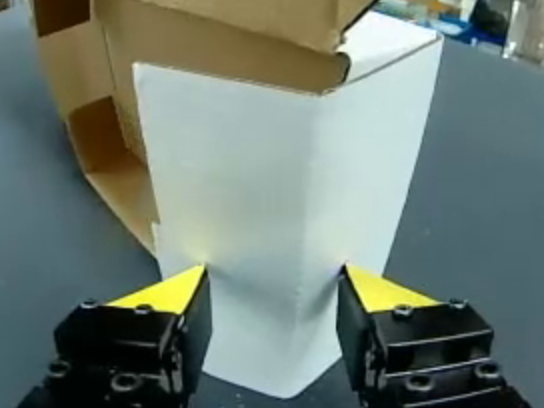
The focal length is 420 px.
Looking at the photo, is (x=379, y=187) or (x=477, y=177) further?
(x=477, y=177)

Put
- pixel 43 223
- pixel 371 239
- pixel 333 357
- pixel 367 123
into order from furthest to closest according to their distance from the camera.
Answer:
pixel 43 223 → pixel 333 357 → pixel 371 239 → pixel 367 123

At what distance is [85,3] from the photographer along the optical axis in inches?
8.06

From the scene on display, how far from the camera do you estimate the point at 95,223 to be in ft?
0.744

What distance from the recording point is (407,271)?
207mm

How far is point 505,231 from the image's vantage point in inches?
8.92

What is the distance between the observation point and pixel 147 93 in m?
0.092

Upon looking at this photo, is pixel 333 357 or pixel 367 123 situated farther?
pixel 333 357

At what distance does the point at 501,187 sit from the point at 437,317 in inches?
8.43

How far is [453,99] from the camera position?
13.97 inches

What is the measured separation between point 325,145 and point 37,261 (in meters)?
0.187

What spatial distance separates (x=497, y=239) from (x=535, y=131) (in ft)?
0.518

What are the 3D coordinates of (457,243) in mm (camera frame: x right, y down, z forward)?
(103, 25, 221)

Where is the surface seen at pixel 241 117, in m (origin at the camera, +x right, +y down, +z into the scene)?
(-0.006, -0.017, 0.080)

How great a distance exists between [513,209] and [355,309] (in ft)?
0.647

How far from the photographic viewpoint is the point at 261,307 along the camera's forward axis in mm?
116

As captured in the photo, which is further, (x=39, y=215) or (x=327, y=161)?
(x=39, y=215)

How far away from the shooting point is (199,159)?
0.308 ft

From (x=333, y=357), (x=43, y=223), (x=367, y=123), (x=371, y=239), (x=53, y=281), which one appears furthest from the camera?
(x=43, y=223)

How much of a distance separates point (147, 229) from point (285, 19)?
17.6cm

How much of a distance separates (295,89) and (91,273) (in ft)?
0.552

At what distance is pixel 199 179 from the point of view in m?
0.098

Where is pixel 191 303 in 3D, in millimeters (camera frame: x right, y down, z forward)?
(-19, 24, 98)
